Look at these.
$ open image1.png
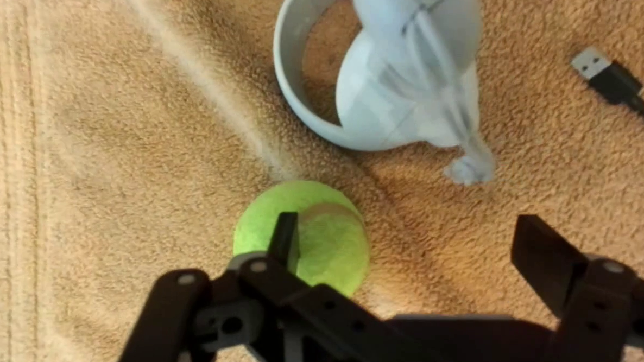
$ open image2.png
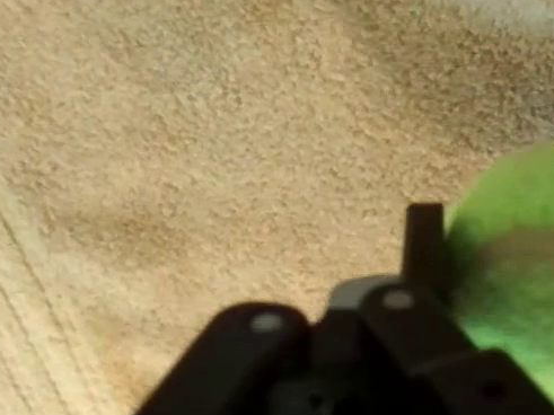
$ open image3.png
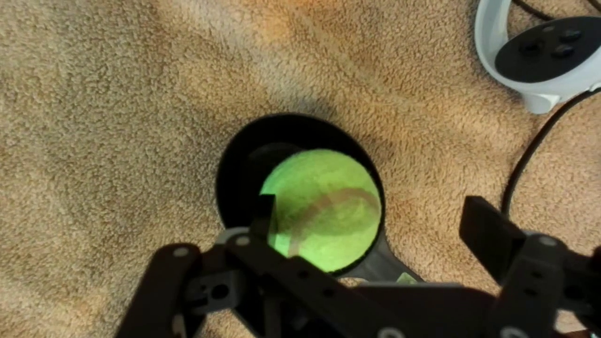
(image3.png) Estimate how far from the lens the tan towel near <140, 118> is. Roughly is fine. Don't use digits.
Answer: Nineteen centimetres.
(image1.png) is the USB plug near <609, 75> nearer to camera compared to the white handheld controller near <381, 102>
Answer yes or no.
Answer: No.
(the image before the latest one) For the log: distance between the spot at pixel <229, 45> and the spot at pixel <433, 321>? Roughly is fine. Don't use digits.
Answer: Twenty centimetres.
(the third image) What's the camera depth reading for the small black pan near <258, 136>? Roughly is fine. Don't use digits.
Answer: Nineteen centimetres.
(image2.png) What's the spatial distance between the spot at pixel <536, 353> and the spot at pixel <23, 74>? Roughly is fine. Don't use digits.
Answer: Twenty-six centimetres.
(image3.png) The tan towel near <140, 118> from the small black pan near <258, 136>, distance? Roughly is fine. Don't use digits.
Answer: Seven centimetres.
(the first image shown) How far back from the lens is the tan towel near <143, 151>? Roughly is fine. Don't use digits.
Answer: Twenty-four centimetres.
